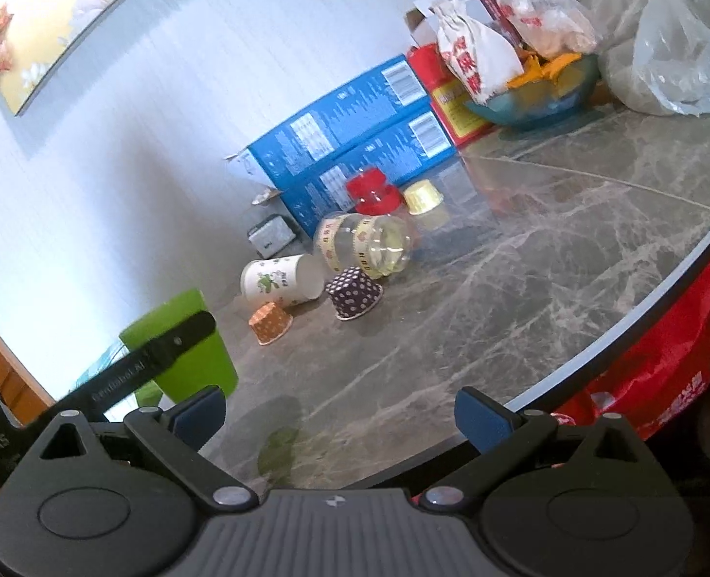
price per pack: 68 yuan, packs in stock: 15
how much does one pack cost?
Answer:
68 yuan
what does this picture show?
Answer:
it shows a gripper's view of a cluttered table with cups, a clear jar, blue boxes and plastic bags.
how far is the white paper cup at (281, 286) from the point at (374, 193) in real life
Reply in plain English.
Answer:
Estimated: 19.3 centimeters.
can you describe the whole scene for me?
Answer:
a black gripper is reaching toward a dark, marbled tabletop with a few small cups and a clear plastic jar lying on their sides. behind them are blue boxes against a pale wall, and there's a bowl and some plastic bags toward the upper right. the whole view is tilted.
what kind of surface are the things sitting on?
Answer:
they're on a dark grey tabletop with a marble-like pattern.
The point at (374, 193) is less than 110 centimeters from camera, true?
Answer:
Yes.
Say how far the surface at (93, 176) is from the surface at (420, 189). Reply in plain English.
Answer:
That's roughly 83.6 centimeters.
